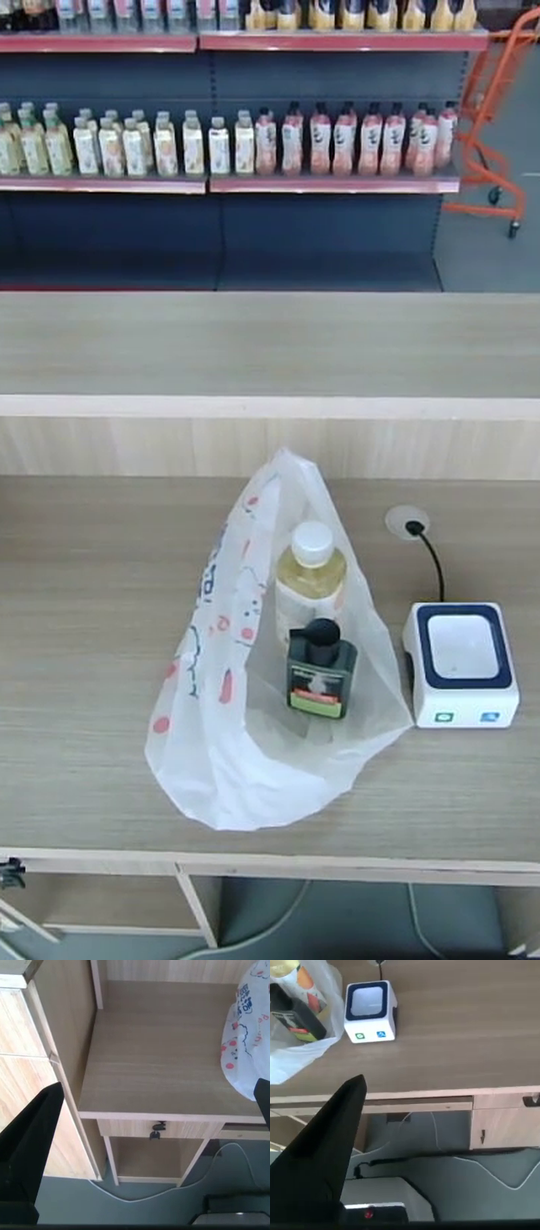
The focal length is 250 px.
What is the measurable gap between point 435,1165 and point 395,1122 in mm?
278

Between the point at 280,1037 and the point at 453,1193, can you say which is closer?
the point at 280,1037

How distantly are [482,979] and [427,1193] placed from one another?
35.50 inches

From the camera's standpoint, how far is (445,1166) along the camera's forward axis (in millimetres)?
1118

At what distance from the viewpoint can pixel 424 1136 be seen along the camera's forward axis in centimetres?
114.2

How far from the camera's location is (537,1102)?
500 millimetres

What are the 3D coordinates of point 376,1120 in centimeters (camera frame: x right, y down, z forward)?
(-13.0, 12.5, 122.7)

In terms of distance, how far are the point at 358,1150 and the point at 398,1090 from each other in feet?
2.503

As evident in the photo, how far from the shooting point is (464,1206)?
3.434 feet

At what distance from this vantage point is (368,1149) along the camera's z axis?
1178 millimetres

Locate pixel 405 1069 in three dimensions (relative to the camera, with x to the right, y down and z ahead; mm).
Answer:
(4, -50, 492)

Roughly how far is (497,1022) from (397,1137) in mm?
790

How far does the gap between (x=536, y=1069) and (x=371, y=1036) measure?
0.336 metres

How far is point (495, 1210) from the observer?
1014 millimetres

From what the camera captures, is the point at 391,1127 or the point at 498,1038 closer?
the point at 498,1038

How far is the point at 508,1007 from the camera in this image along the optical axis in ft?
1.673

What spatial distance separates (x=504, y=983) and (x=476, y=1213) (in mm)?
916

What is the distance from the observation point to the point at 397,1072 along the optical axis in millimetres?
492

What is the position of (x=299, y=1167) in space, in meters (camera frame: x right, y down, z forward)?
(-0.031, 0.021, 0.078)

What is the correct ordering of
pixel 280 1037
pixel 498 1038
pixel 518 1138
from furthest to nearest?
1. pixel 518 1138
2. pixel 280 1037
3. pixel 498 1038

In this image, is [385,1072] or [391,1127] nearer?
[385,1072]

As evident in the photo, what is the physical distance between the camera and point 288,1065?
1.619ft

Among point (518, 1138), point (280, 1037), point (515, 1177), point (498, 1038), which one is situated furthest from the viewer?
point (515, 1177)
